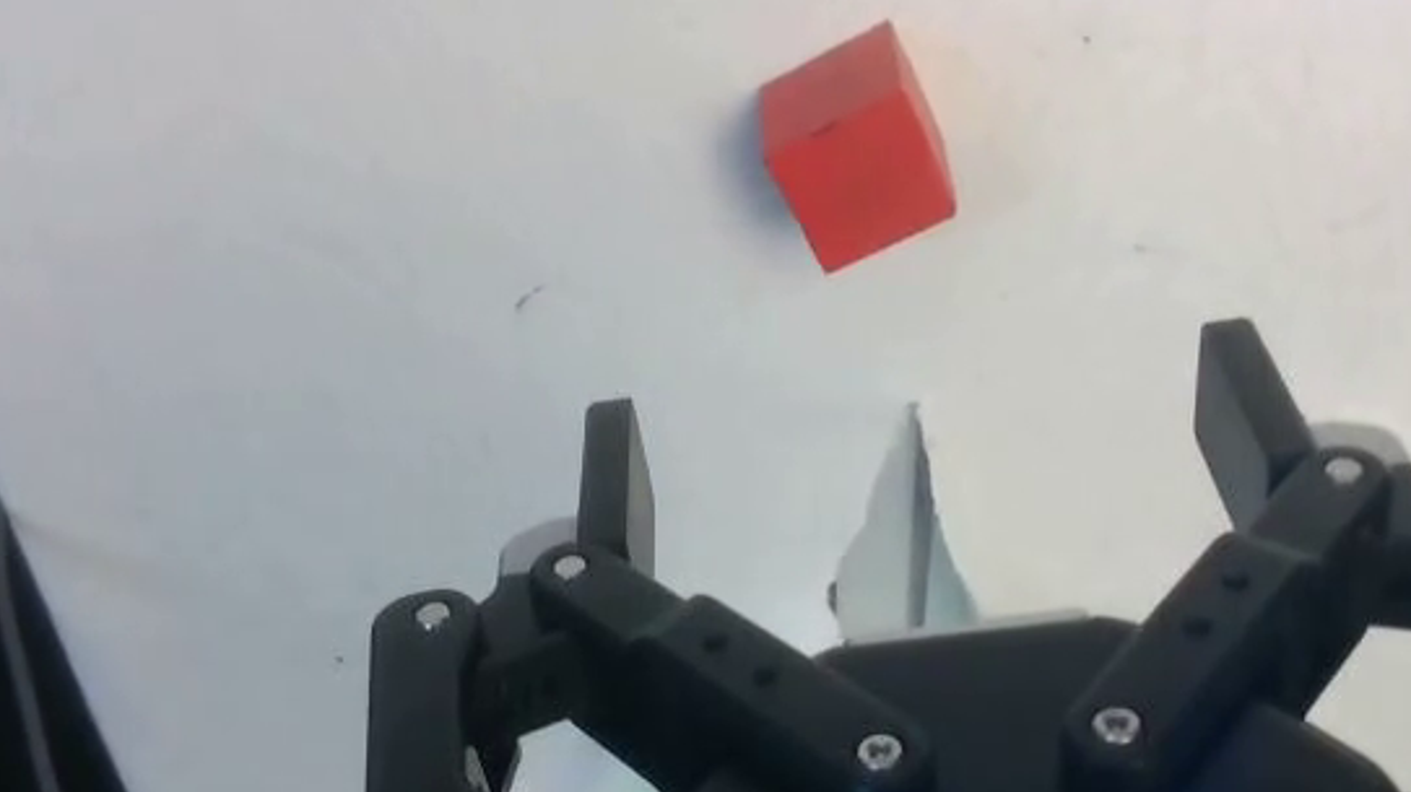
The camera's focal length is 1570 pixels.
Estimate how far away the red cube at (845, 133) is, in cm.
52.6
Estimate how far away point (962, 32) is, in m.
0.527
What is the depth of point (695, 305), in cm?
59.7
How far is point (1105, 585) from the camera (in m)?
0.687
